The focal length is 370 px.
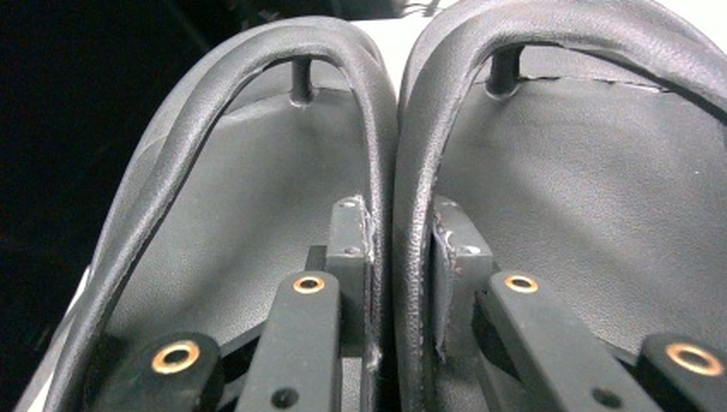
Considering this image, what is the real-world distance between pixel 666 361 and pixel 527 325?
0.019 meters

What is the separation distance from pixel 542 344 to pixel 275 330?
40 mm

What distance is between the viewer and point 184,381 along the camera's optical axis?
0.167ft

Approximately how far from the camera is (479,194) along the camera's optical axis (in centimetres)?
12.8

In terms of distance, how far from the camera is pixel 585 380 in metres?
0.049

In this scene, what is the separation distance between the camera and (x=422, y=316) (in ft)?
0.268

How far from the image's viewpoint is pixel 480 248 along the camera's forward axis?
7.3 centimetres

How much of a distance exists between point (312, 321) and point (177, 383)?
0.067ft

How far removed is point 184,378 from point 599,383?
56mm

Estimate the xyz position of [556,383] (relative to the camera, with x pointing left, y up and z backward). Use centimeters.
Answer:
(-2.5, -2.3, -4.9)

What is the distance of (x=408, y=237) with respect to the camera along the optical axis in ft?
0.272

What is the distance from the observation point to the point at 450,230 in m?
0.079

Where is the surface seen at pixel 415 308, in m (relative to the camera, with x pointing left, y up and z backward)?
(-0.012, -0.022, -0.081)

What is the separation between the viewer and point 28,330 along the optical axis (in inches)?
18.82

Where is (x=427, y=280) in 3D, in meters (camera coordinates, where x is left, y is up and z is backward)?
(-0.014, -0.017, -0.082)

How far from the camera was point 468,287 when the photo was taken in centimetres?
7.3

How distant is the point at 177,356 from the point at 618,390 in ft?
0.202
